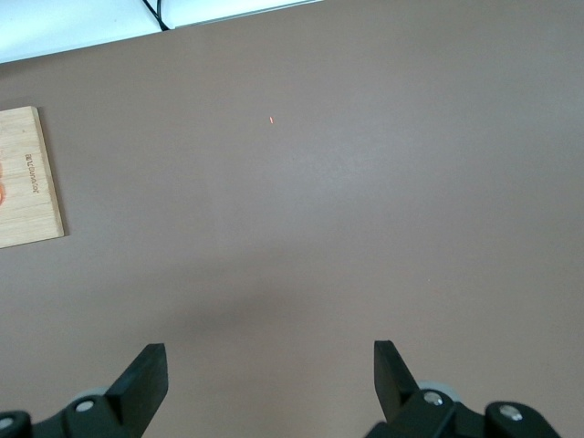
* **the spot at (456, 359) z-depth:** 656 millimeters
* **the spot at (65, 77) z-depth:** 633 millimeters
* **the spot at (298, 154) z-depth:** 640 millimeters
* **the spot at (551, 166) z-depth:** 640 millimeters
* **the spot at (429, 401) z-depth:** 103 millimeters
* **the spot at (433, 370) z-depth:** 657 millimeters
